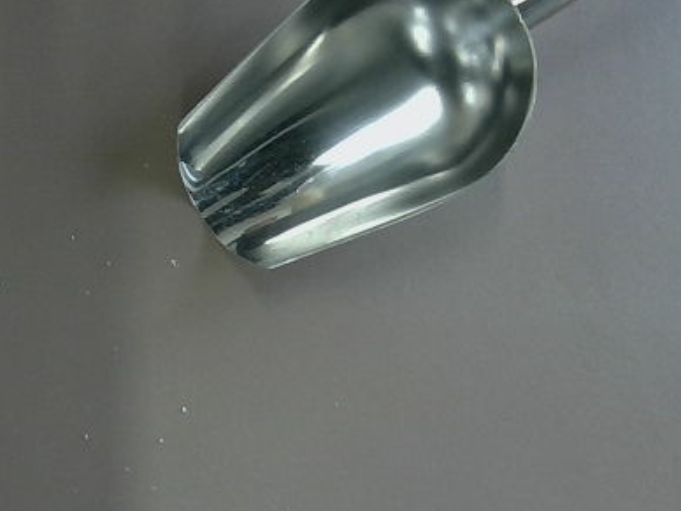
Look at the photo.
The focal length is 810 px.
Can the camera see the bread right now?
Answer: No.
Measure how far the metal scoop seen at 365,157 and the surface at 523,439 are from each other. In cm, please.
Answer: 14.4
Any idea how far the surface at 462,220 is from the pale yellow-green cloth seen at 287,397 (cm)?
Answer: Pale yellow-green cloth not visible.
